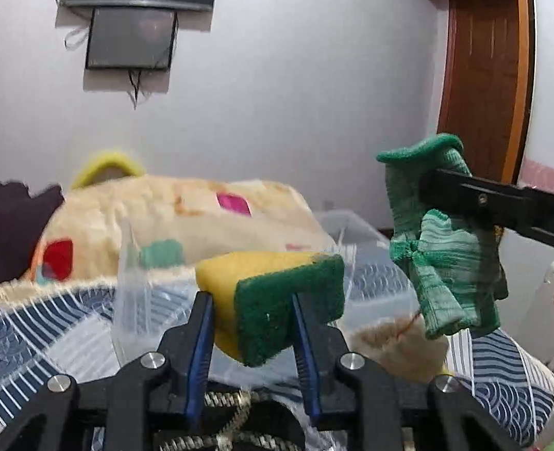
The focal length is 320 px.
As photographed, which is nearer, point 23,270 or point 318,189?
point 23,270

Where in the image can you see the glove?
[445,250]

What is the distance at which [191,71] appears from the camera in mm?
1343

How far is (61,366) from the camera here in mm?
198

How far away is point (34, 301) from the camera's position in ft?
0.814

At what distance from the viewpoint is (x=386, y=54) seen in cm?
176.9

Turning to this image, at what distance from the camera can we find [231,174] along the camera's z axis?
164.9 centimetres

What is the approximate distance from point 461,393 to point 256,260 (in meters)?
0.090

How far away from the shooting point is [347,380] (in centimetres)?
7.3

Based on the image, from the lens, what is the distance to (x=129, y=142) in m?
1.349

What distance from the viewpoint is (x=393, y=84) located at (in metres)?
1.883

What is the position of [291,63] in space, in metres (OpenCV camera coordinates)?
(0.091, -0.861, 1.538)

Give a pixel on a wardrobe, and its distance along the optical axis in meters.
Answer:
(486, 69), 1.633 meters

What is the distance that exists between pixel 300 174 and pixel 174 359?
179.8 centimetres

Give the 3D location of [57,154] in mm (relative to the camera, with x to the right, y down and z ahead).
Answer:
(-1025, -337, 1201)

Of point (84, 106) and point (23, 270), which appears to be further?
point (84, 106)

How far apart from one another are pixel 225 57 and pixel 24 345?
1.507 meters

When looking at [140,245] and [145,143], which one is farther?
[145,143]

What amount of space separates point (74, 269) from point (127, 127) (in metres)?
1.027
